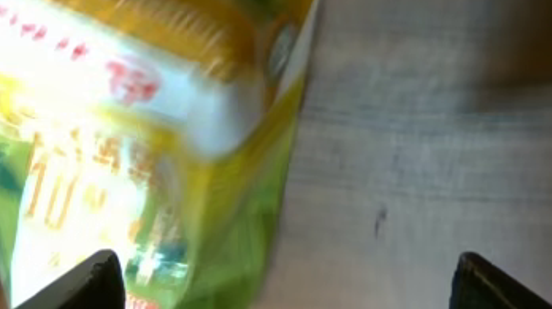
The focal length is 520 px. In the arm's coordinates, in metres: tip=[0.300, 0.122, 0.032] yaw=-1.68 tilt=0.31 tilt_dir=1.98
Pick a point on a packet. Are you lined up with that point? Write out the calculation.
Packet: at (135, 11)
Spot straight below the gripper: (327, 150)
Gap right in the image ~ -0.027 m
Gap up in the image ~ 0.045 m
Image right, in the arm's axes = (cos(yaw), sin(yaw)) = (cos(-1.68), sin(-1.68)) = (-0.109, -0.994)
Image up, in the arm's axes = (-sin(yaw), cos(yaw)) = (0.994, -0.109)
Move = gap right * image right + gap up * image up = -0.027 * (-0.109, -0.994) + 0.045 * (0.994, -0.109) = (0.048, 0.022) m
Target = tip + move = (0.300, 0.122) + (0.048, 0.022) = (0.348, 0.144) m
Distance to move = sqrt(0.048**2 + 0.022**2) = 0.053 m
Lined up (within 0.02 m)? 0.053 >= 0.02, so no
